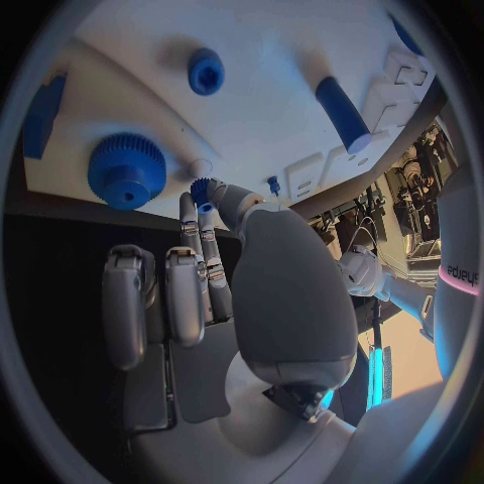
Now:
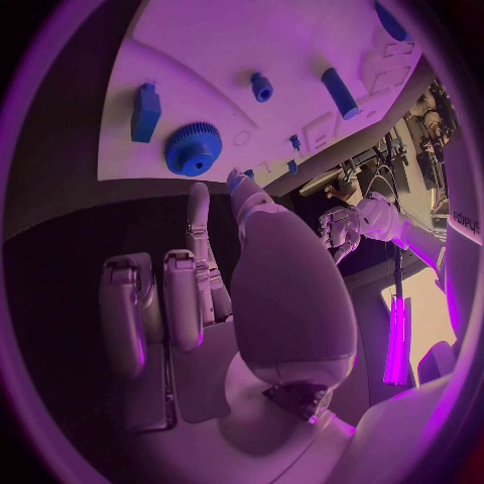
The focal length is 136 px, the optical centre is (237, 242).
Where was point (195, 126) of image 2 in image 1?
[127, 139]
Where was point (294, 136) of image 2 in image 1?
[274, 178]
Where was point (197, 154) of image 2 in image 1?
[124, 180]
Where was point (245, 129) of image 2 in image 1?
[204, 157]
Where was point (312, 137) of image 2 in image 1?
[294, 182]
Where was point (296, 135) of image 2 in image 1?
[276, 177]
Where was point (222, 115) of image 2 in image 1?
[165, 130]
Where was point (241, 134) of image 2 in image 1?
[198, 163]
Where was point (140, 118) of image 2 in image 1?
moved
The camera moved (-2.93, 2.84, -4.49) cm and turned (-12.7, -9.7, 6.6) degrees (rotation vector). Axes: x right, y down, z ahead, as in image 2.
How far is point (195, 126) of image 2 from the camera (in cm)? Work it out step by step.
Match in image 1: (127, 139)
Lens distortion: too large to triangulate
Depth by eye ≈ 10.6 cm
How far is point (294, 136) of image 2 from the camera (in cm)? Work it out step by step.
Match in image 1: (274, 178)
Lens distortion: too large to triangulate
Depth by eye ≈ 18.5 cm
